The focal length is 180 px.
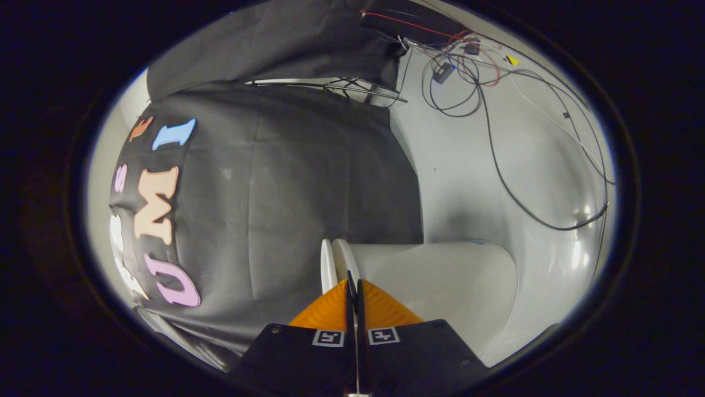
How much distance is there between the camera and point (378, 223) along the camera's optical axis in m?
0.523

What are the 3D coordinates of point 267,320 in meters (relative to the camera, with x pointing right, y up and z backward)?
(-0.311, -0.468, -0.419)

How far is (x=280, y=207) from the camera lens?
467mm

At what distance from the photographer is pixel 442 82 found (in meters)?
0.328

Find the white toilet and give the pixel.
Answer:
[440,275]

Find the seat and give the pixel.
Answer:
(346,259)

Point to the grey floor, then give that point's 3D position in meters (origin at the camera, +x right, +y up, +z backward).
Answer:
(467, 182), at (0.228, 0.048, -0.313)

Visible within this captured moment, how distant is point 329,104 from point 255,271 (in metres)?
0.683

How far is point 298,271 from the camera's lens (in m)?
0.464

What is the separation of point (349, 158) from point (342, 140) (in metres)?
0.072

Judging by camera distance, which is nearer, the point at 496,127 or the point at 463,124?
the point at 496,127

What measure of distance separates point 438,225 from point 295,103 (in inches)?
25.31

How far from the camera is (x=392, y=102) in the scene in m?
0.631

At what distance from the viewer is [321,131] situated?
514mm

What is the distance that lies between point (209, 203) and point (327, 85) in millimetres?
670

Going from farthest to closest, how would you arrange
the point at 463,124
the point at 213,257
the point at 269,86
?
the point at 269,86 > the point at 213,257 > the point at 463,124

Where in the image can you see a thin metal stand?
(357, 91)

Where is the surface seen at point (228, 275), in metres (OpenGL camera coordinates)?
(-0.414, -0.269, -0.409)

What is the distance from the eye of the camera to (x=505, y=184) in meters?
0.215

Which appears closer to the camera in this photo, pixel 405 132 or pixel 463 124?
pixel 463 124

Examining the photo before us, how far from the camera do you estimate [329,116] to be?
53.1 cm
